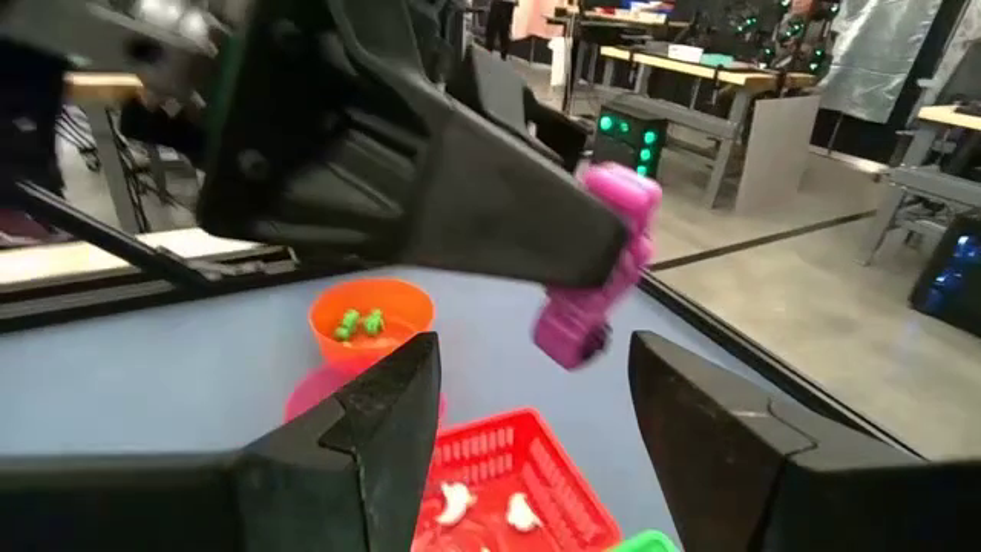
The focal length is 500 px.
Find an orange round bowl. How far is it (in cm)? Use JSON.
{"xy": [370, 293], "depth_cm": 52.5}
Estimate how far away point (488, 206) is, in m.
0.087
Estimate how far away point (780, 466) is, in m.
0.060
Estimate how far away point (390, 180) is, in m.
0.094
